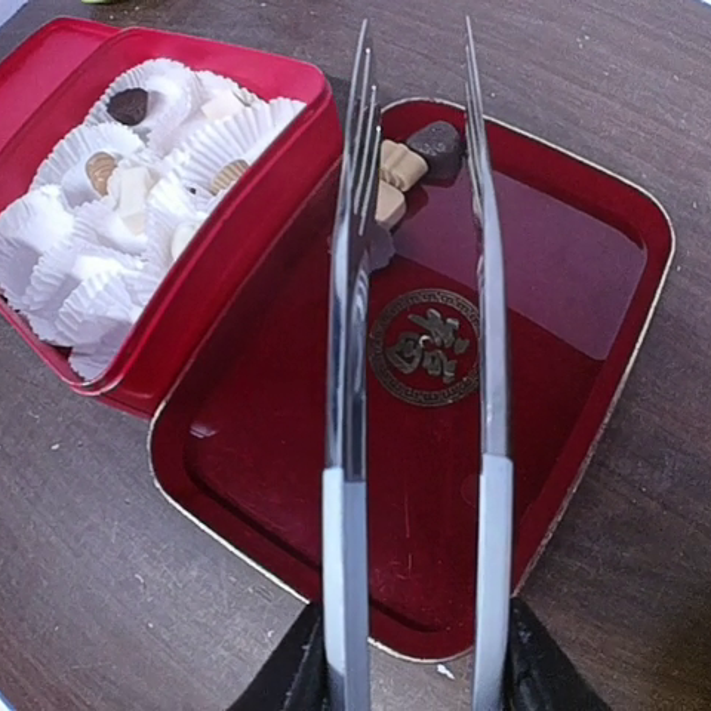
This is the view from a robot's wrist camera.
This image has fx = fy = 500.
With the camera held level facing north, which way from centre lies the red box at (239, 425), west or east?
=> west
Would the red box at (239, 425) appear on the left or right if this photo were shown mirrored?
=> right
